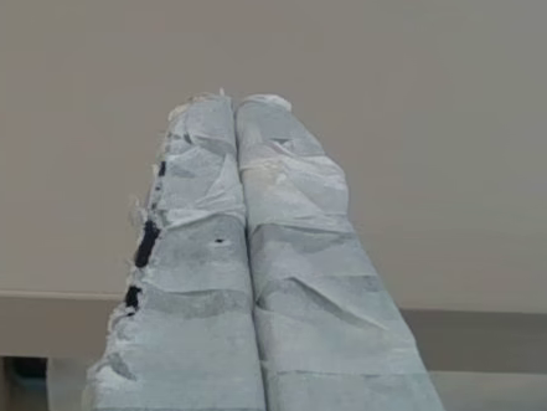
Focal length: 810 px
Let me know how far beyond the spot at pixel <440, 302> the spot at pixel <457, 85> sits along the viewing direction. 0.040 m.
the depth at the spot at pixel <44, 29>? 0.272 m.
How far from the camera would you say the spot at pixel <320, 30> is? 0.284 m.
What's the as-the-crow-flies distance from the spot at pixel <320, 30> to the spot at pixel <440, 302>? 0.104 m.
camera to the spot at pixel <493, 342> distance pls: 0.253 m.
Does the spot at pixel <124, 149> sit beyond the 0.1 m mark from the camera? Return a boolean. True
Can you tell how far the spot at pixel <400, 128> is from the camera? 0.267 m.
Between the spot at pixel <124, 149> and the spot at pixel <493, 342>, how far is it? 0.126 m.
